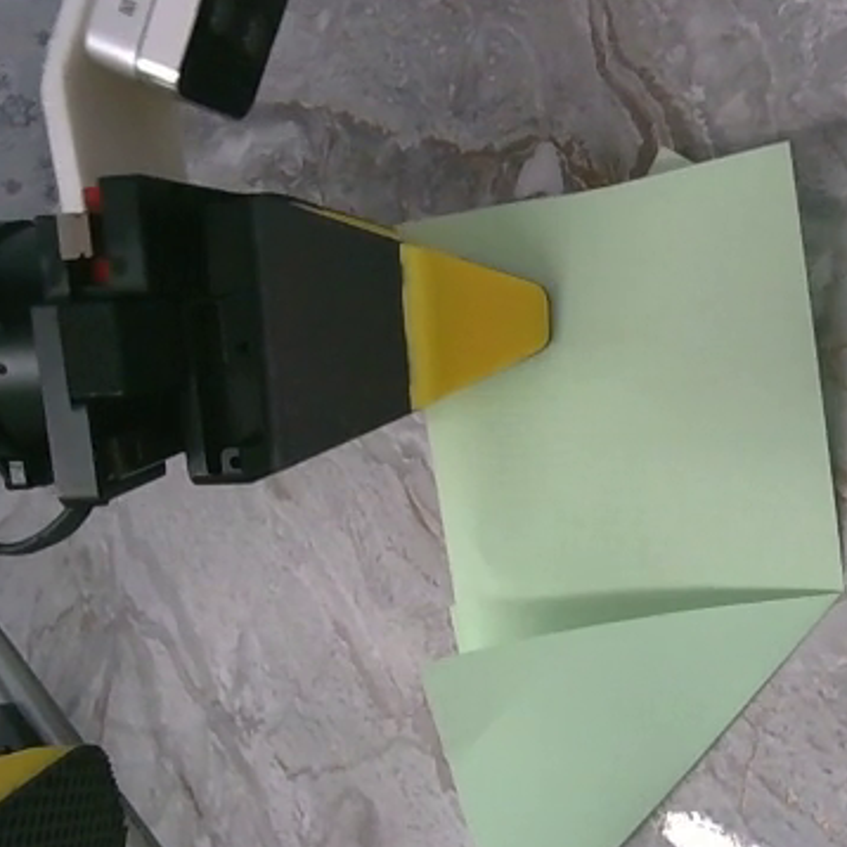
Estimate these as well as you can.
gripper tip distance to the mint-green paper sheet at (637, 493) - 13.3 centimetres
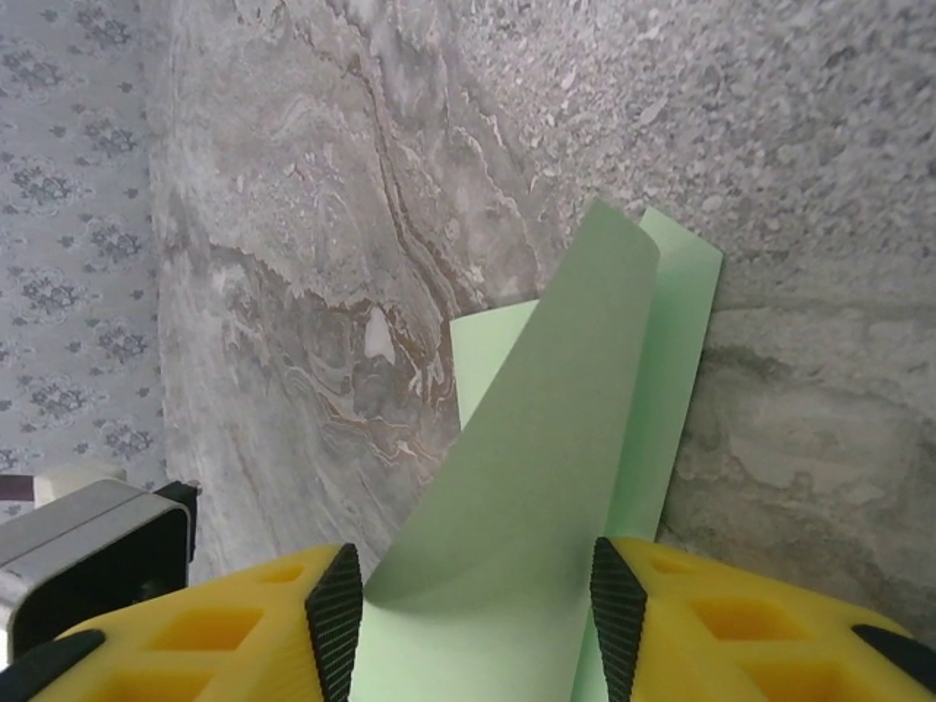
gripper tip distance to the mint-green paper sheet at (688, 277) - 5.9 centimetres
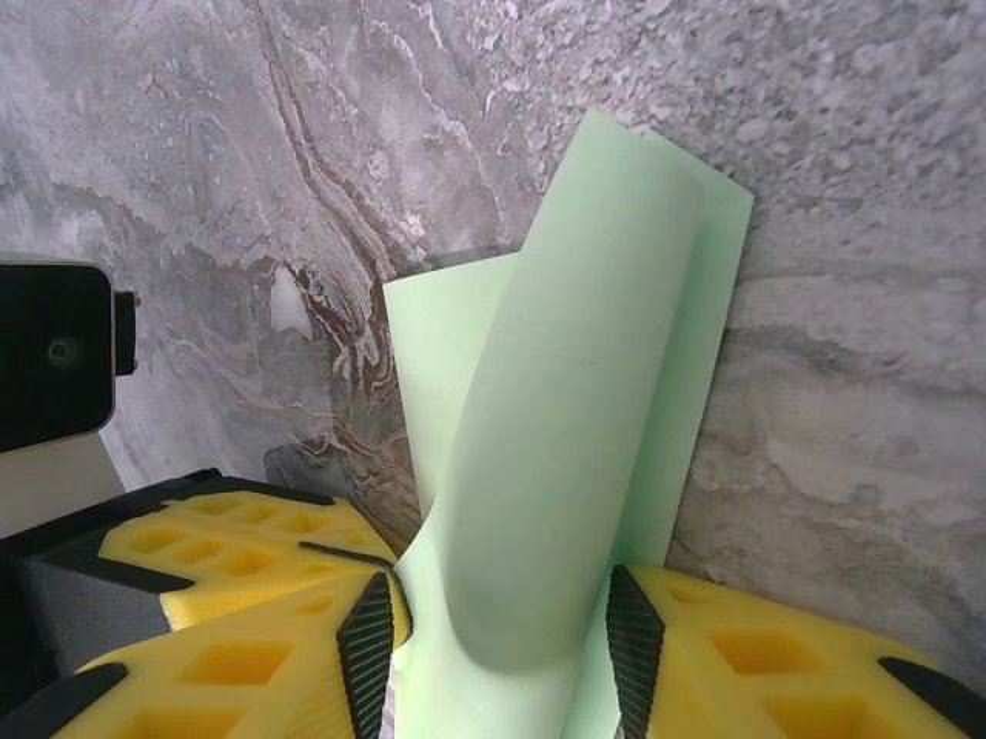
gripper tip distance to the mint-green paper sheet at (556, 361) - 3.9 centimetres
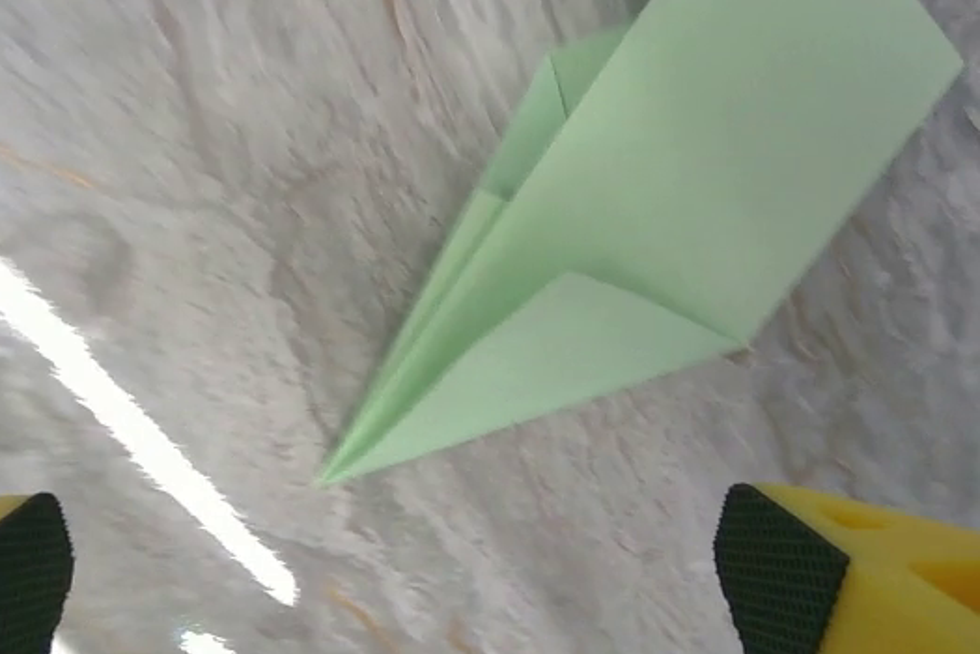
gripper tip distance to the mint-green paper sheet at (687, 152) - 13.3 centimetres
